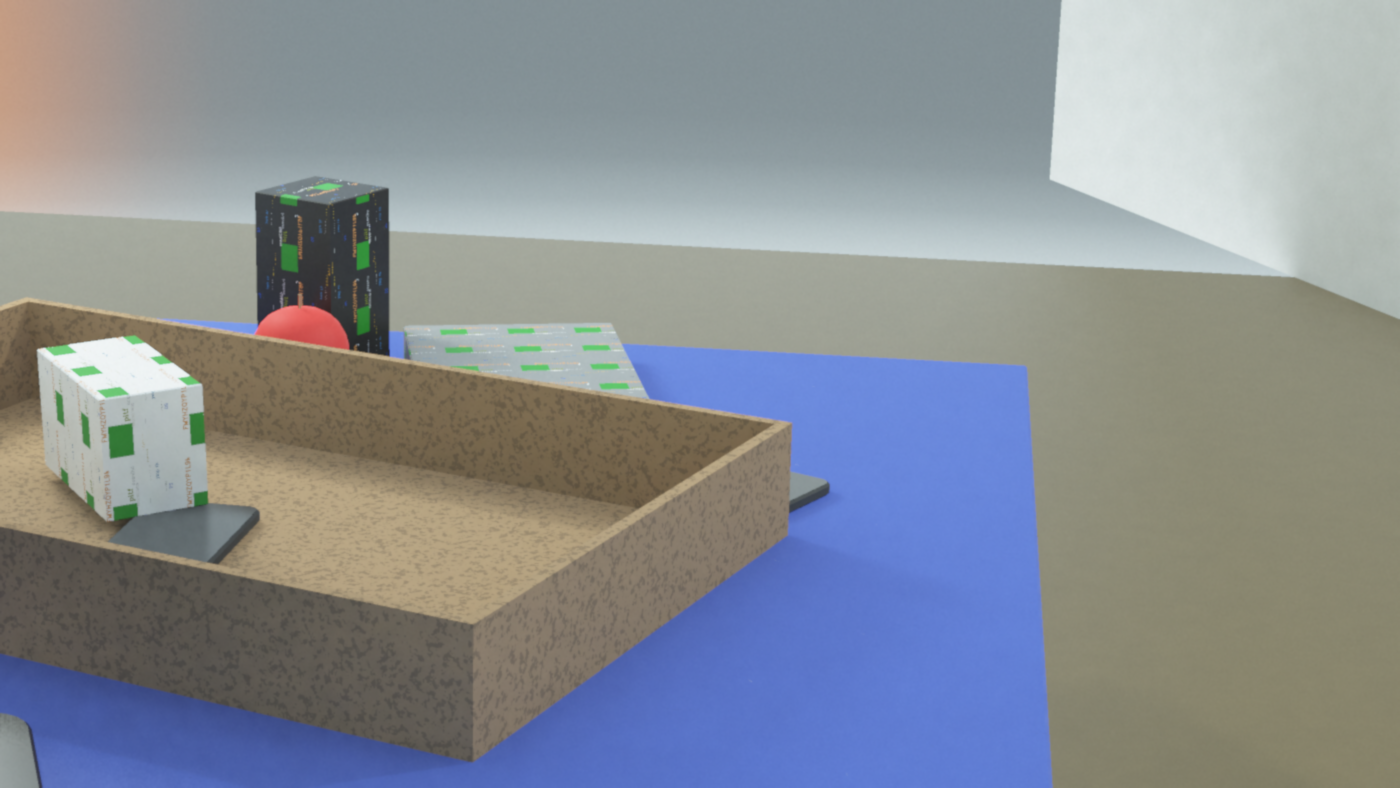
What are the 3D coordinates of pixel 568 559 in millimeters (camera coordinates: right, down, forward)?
(-70, 88, 1440)

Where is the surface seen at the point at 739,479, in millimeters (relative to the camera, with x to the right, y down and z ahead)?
(24, 52, 1629)

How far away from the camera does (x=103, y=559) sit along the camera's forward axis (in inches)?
56.65

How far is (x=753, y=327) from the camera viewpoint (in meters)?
5.649

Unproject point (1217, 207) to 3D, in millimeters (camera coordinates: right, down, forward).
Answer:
(1247, -449, 6491)

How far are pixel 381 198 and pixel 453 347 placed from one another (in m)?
0.125

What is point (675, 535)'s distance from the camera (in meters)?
1.555

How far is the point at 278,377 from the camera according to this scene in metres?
1.846

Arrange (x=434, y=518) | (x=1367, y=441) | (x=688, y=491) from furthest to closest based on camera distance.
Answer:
(x=1367, y=441)
(x=434, y=518)
(x=688, y=491)

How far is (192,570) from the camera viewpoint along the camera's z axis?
1.415m

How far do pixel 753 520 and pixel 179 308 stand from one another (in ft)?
13.676

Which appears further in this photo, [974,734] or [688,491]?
[688,491]

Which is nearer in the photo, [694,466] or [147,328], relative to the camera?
[694,466]

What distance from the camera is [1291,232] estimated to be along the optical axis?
6219mm

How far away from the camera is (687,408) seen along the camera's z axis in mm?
1717

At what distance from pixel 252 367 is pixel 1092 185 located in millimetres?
5359

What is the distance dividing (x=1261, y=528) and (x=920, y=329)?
131.9cm

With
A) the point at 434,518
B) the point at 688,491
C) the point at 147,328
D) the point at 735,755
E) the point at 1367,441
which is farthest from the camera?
the point at 1367,441

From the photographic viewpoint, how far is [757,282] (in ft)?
19.768

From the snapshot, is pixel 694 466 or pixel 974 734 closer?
pixel 974 734

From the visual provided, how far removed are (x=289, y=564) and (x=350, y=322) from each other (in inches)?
16.50

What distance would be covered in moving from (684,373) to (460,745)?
73.5cm

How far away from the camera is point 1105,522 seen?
4.501 m
